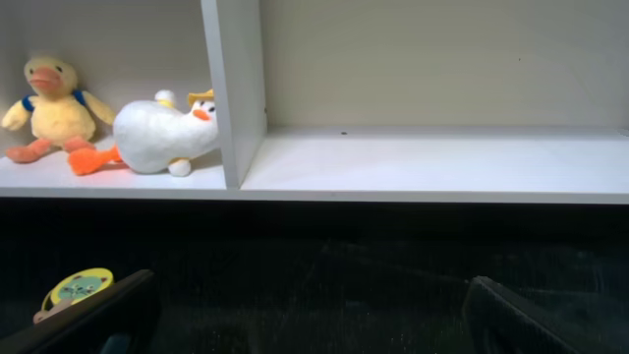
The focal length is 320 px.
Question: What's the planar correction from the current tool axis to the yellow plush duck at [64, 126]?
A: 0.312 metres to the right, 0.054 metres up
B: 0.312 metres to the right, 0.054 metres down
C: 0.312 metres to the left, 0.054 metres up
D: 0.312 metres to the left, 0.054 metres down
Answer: D: 0.312 metres to the left, 0.054 metres down

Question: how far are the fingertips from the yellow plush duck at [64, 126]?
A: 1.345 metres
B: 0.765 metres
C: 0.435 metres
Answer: C: 0.435 metres

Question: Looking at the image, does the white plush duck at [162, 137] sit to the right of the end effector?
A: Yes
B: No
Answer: B: No

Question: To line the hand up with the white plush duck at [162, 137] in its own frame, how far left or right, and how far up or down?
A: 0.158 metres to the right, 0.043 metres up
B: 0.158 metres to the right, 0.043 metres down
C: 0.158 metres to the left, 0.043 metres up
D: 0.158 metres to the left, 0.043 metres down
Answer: D: 0.158 metres to the left, 0.043 metres down

